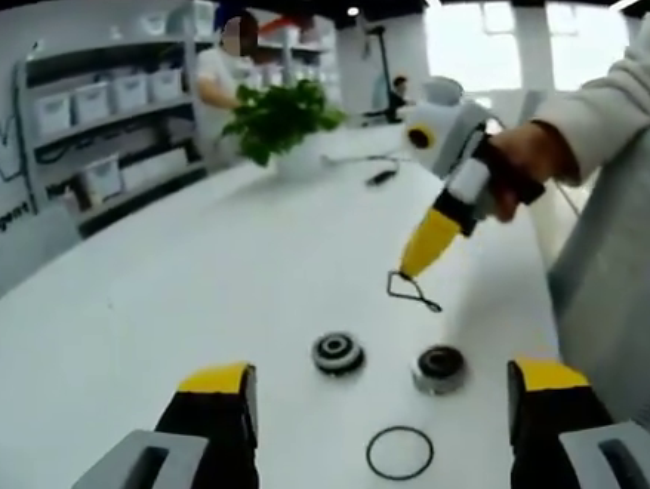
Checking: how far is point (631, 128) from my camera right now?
About 17.8 cm
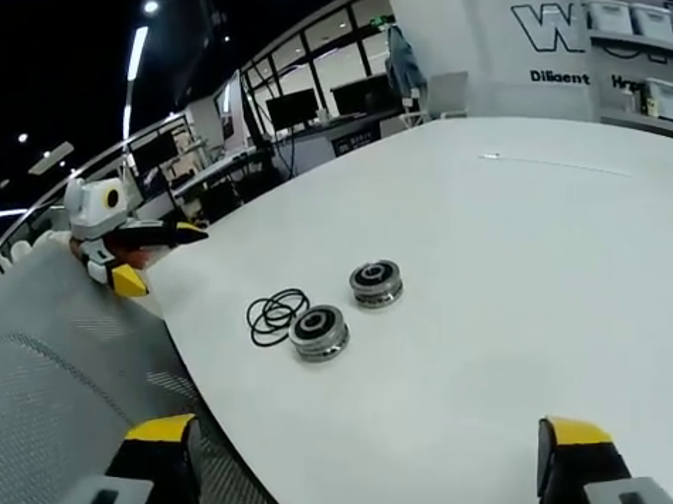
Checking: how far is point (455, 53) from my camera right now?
About 194.7 cm
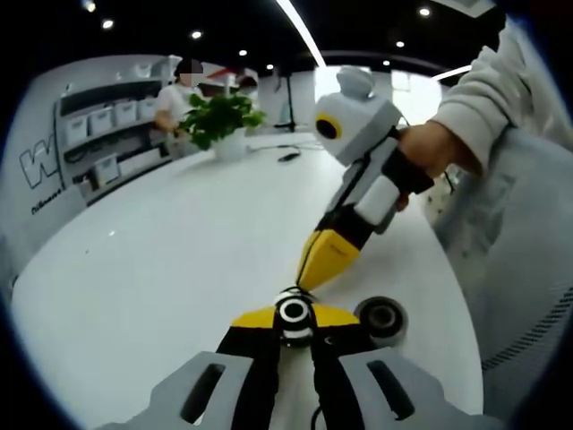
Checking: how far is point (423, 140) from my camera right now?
About 13.6 cm
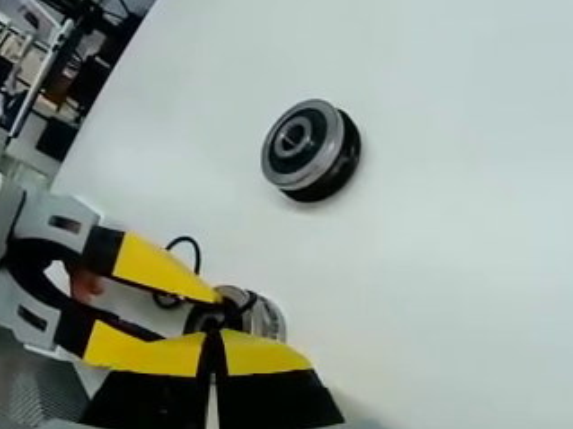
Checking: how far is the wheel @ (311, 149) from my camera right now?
About 14.7 cm
